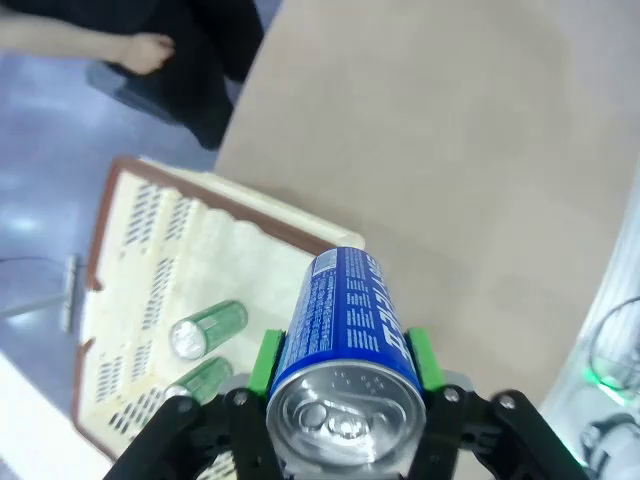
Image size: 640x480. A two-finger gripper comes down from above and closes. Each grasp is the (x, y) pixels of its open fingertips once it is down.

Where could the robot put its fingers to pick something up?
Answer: [[184, 309], [214, 357]]

